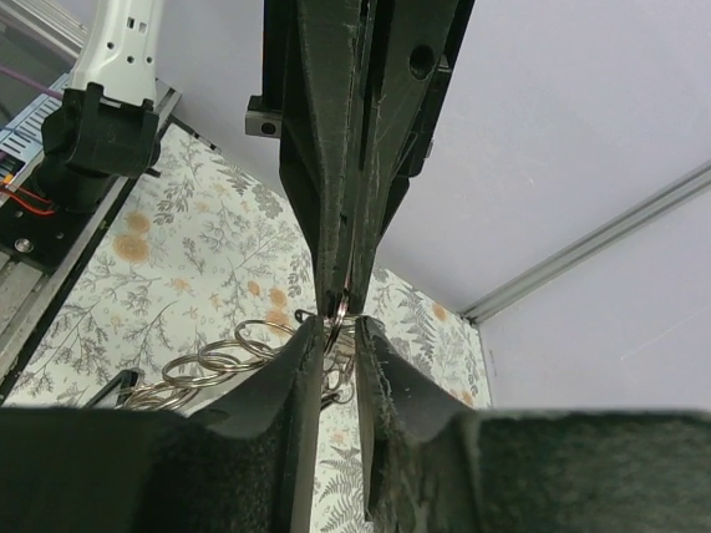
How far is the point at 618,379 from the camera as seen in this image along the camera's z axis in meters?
0.768

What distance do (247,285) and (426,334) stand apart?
1.211 ft

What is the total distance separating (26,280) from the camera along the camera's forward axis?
43.8 centimetres

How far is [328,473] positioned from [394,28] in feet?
1.704

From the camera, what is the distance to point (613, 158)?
0.805m

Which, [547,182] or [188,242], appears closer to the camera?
[188,242]

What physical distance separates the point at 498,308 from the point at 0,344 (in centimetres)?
87.1

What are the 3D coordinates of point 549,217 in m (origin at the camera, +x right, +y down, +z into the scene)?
(0.353, -0.089, 0.892)

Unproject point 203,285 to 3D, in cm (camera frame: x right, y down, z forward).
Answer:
(-18.2, 2.3, 58.0)

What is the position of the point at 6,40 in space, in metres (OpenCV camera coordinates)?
(-0.442, -0.287, 0.600)

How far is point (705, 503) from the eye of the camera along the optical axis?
31 mm

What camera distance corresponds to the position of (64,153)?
42.2cm

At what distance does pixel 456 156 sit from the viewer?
810 millimetres

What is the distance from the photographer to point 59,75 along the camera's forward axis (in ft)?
2.053

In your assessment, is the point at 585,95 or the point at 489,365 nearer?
the point at 585,95

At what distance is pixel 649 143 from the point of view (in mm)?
785

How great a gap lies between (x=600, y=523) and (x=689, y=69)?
0.870 m

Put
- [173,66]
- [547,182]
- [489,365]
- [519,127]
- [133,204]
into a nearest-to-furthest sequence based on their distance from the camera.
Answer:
[133,204]
[173,66]
[519,127]
[547,182]
[489,365]

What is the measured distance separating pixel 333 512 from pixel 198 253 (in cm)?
34.1

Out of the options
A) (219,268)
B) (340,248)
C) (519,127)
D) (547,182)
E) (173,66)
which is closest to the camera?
(340,248)

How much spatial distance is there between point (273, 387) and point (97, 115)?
412 millimetres

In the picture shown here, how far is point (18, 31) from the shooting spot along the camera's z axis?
618mm

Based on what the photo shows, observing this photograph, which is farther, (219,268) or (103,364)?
(219,268)
